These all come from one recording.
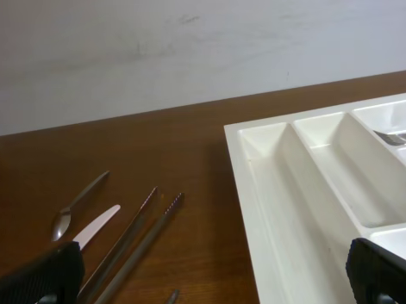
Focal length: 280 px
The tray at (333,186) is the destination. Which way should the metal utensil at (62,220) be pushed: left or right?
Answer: right
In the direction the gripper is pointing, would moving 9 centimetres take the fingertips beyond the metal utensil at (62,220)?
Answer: no
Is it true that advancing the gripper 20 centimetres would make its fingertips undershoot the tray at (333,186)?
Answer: no
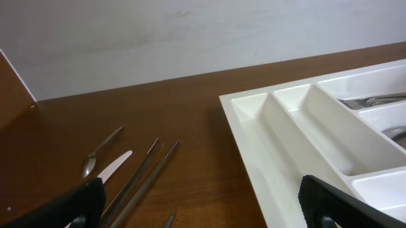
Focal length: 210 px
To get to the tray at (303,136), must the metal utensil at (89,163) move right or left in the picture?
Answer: right
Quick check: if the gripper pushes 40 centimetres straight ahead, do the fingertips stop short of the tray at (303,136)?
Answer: no
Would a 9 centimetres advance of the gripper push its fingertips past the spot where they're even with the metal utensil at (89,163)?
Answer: no
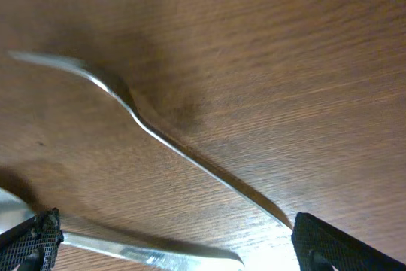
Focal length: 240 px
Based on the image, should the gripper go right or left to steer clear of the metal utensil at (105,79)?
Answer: right
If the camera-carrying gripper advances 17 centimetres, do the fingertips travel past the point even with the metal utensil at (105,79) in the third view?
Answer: yes
